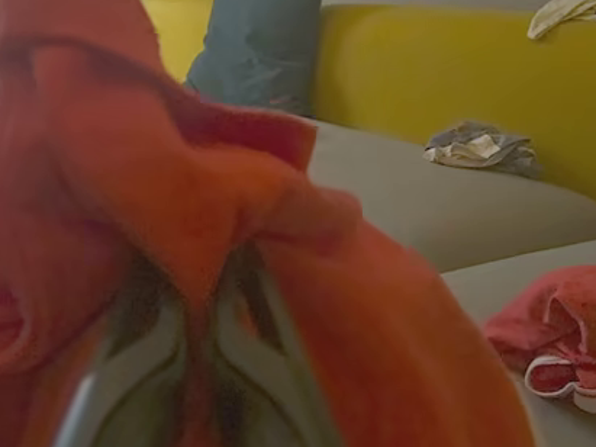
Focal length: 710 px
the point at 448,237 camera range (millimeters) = 1067
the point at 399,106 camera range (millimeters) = 1717
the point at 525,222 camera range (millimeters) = 1162
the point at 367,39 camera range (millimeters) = 1797
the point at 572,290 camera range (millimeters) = 544
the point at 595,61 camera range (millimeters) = 1398
